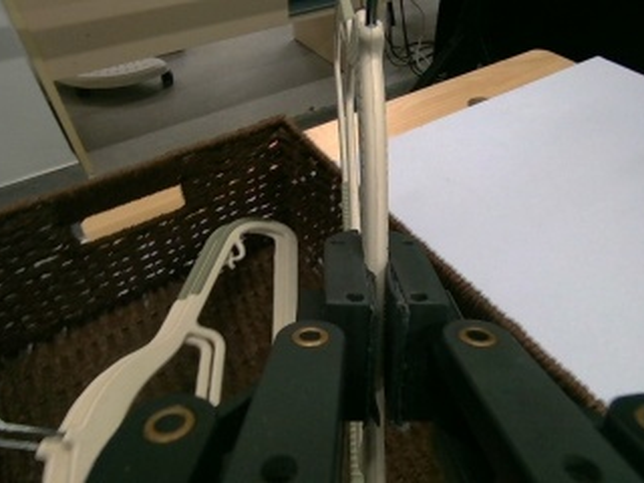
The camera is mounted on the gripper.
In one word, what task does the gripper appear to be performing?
Picking
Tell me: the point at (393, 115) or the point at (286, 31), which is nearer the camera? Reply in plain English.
Between the point at (393, 115) and the point at (286, 31), the one closer to the camera is the point at (393, 115).
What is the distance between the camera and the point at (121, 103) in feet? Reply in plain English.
From the viewpoint of this photo, the point at (121, 103) is 5.6 ft away.
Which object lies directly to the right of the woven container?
A large white sheet lies directly to the right of the woven container.
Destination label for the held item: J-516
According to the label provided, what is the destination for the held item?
J-516
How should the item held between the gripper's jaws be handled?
It should be gripped firmly but gently and lifted straight up so that it does not catch on anything nearby.
